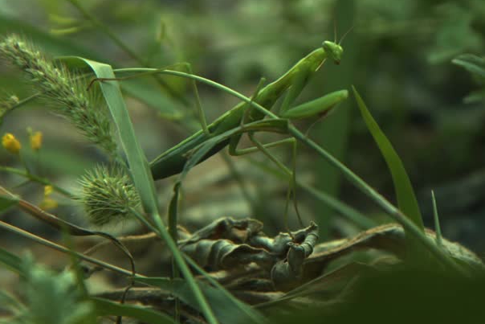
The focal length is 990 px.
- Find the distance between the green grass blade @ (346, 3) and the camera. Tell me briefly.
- Somewhere near 15.9 inches.
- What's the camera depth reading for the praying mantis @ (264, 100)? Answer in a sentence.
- That's 12.3 inches.
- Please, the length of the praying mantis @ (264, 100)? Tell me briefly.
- close to 2.8 inches
